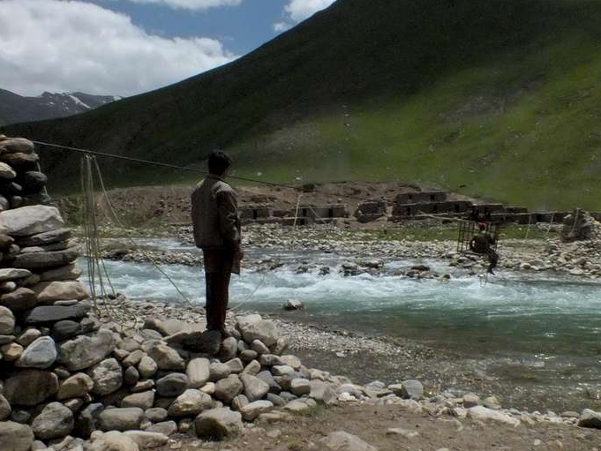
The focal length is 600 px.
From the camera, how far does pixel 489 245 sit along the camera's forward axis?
2539cm

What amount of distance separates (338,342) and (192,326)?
19.8ft

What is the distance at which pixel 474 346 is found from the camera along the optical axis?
13.2m

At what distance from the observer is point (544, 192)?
54.6m

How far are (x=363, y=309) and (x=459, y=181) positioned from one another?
48.0 meters

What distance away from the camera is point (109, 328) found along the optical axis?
7217 millimetres

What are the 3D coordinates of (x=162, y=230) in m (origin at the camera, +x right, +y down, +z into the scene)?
(-11.21, 0.43, 49.16)

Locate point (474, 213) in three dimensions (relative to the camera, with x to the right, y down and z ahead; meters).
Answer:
(9.01, -0.64, 31.05)

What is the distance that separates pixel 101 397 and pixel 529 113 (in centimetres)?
7548

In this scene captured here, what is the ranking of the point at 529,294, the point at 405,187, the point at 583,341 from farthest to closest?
the point at 405,187 → the point at 529,294 → the point at 583,341

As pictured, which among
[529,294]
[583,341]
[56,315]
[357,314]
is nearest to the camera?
[56,315]

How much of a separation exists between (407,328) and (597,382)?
214 inches

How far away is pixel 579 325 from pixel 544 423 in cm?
943

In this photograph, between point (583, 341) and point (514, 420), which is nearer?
point (514, 420)

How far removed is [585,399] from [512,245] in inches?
1022

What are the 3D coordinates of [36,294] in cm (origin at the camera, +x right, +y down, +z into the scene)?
(-277, 72, 636)

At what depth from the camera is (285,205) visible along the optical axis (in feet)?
180

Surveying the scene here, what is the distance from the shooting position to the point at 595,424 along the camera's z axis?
23.1ft

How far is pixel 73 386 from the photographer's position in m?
6.22

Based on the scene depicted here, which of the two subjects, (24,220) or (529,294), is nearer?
(24,220)

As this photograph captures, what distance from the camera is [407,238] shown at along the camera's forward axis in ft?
130

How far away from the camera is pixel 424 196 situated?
53.2 meters

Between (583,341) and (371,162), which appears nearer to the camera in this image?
(583,341)
